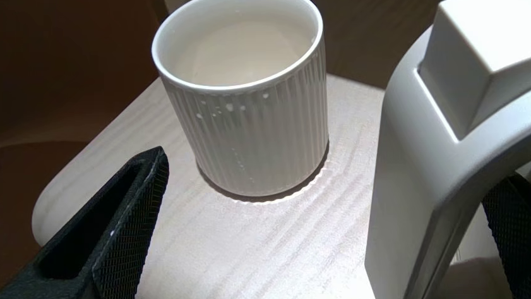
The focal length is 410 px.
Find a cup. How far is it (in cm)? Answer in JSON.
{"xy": [239, 45], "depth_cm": 28.1}
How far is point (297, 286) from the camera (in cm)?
24.8
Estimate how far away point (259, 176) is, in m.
0.261
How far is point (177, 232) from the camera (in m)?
0.283
